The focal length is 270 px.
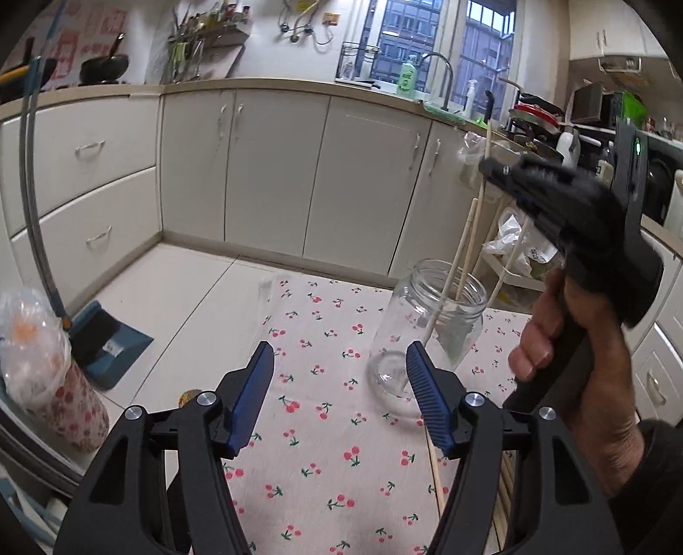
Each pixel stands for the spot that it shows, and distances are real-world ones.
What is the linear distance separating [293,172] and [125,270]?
34.31 inches

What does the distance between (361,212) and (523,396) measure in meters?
0.963

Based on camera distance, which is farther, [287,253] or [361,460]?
[287,253]

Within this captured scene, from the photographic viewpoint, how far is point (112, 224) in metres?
0.764

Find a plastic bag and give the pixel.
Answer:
(50, 368)

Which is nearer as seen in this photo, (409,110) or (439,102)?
(409,110)

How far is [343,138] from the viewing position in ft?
2.895

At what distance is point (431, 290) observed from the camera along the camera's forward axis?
0.192 meters

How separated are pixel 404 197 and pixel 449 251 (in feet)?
0.981

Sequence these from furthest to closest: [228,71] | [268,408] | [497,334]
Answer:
[228,71], [497,334], [268,408]

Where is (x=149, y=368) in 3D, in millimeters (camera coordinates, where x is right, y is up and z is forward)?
(-569, -268, 608)

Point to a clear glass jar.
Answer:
[431, 325]

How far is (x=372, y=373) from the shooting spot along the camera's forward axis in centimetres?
25.5

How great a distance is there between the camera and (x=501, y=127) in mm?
1243

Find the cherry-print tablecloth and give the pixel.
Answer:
[322, 451]

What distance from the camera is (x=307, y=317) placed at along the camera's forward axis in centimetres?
30.6

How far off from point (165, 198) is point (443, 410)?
4.509ft

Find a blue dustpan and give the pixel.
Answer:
(106, 340)

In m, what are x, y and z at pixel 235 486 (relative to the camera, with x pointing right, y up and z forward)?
(-0.074, -0.146, 0.133)

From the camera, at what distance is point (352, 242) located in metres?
1.105

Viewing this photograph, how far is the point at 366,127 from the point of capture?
2.799ft
